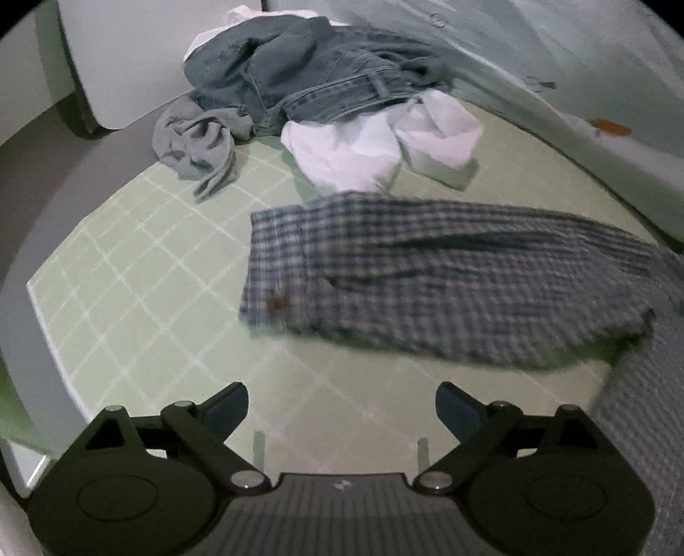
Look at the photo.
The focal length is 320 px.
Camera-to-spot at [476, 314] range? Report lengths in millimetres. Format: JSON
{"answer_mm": 237}

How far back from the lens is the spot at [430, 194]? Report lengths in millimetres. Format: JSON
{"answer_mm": 301}

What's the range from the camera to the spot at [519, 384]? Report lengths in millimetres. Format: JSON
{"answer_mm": 211}

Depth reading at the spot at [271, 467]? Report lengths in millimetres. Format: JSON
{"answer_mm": 176}

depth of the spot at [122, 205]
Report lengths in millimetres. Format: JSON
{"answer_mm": 273}

